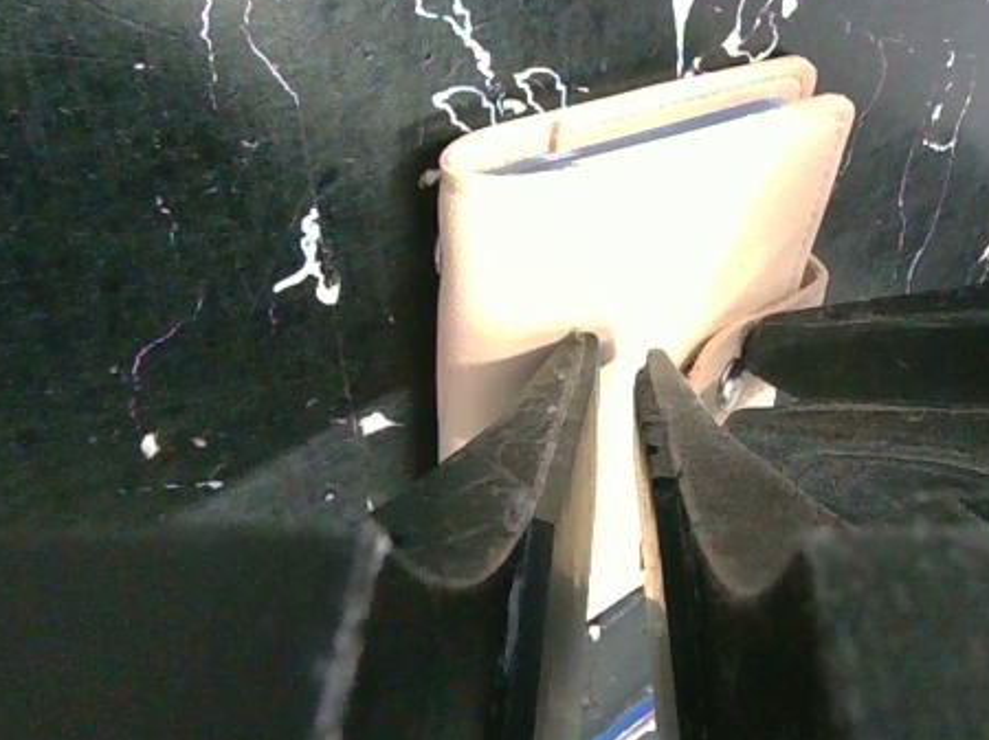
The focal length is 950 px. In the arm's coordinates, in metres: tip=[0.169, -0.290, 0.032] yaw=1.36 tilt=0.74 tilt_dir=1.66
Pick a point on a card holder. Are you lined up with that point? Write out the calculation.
Card holder: pixel (634, 222)
Spot straight below the gripper: (585, 334)
Offset right in the picture ~ 0.011 m
Offset up in the picture ~ 0.018 m
Picture right, in the arm's axes = (cos(yaw), sin(yaw)) = (cos(1.36), sin(1.36)) = (0.209, 0.978)
Picture up, in the arm's axes = (-sin(yaw), cos(yaw)) = (-0.978, 0.209)
Move = offset right * picture right + offset up * picture up = 0.011 * (0.209, 0.978) + 0.018 * (-0.978, 0.209) = (-0.015, 0.015) m
Target = tip + move = (0.169, -0.290) + (-0.015, 0.015) = (0.154, -0.275) m
Distance to move = sqrt((-0.015)**2 + 0.015**2) = 0.021 m
Lined up (within 0.02 m)? 0.021 >= 0.02, so no
